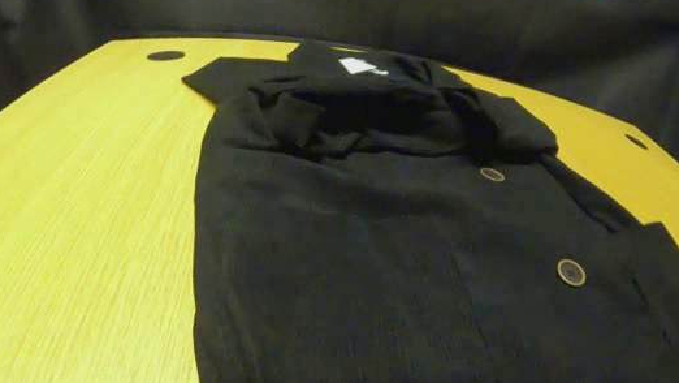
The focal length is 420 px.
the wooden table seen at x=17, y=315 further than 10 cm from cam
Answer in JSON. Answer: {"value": true}
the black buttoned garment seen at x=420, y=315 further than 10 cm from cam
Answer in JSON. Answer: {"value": true}
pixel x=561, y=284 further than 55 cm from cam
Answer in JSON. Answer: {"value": false}
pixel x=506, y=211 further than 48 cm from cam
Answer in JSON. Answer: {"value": false}
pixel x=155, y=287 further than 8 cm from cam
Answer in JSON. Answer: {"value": true}
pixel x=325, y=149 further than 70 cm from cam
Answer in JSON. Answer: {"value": false}
